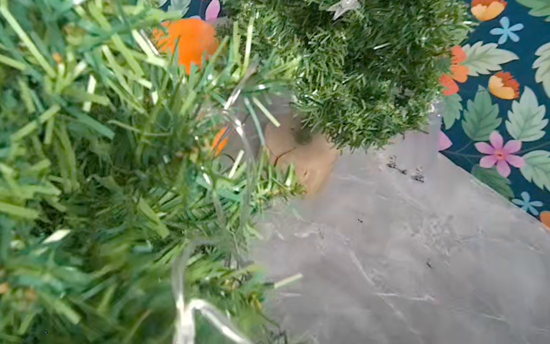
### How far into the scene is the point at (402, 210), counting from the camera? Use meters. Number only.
0.575

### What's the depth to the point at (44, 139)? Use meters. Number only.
0.110

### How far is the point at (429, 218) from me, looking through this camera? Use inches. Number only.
22.7

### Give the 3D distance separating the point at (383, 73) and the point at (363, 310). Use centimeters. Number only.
22.7

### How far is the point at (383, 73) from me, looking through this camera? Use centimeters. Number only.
38.8

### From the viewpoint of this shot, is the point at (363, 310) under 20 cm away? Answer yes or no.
No.

